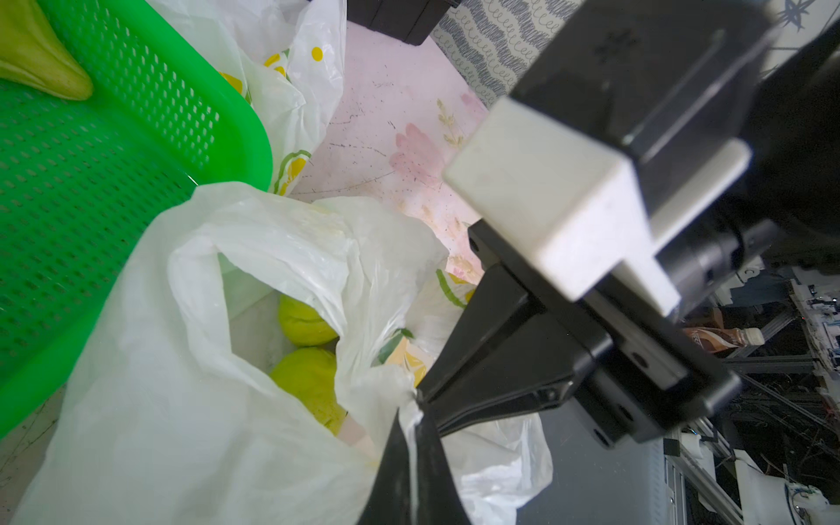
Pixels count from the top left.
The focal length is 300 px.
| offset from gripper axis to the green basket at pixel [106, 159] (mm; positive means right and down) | (-254, -44) |
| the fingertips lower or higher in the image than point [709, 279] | lower |
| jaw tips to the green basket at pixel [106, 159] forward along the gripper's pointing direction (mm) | 189 |
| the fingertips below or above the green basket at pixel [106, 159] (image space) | below |
